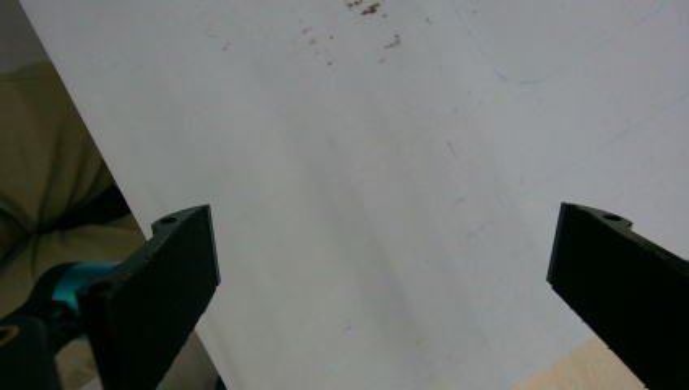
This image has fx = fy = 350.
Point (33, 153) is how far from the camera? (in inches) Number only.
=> 15.8
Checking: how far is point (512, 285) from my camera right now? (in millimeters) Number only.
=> 273
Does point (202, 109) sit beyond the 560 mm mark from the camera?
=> no
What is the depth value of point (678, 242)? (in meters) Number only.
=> 0.280
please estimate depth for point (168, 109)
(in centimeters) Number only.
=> 27.2
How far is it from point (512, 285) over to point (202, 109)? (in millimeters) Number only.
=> 276
